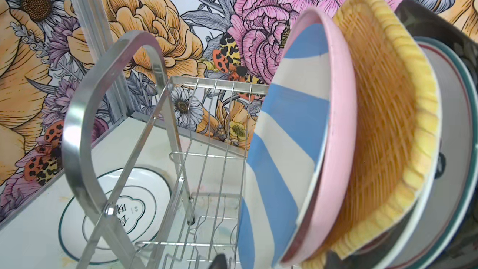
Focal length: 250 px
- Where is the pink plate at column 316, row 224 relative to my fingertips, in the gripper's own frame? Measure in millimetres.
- Right 24 mm / down 20 mm / forward 37 mm
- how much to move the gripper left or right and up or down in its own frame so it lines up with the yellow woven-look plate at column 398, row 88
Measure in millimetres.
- Right 76 mm / up 38 mm
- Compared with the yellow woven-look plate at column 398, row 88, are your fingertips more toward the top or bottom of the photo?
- Bottom
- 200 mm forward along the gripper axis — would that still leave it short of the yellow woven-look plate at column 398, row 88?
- No
